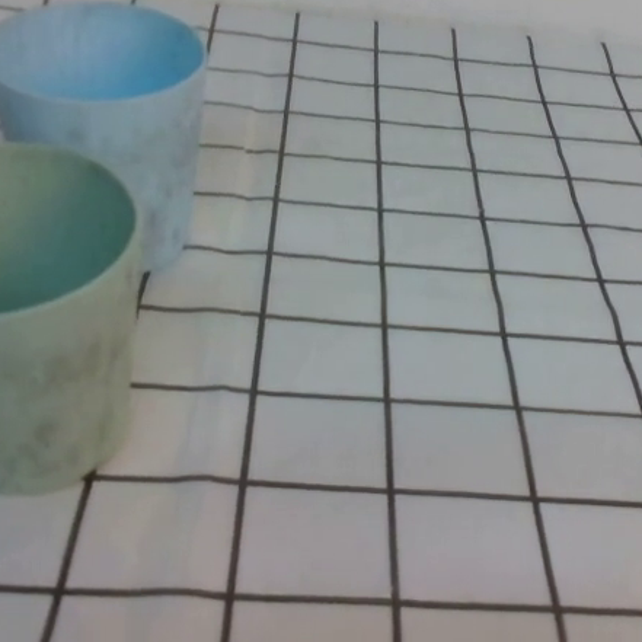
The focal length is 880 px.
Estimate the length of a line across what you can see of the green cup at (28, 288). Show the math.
Actual span: about 10.5 cm
Endpoints: (28, 146), (28, 494)
Apparent span = 494 - 146 = 348 px
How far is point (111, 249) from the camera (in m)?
0.268
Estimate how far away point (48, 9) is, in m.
0.334
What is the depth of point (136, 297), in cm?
25.6
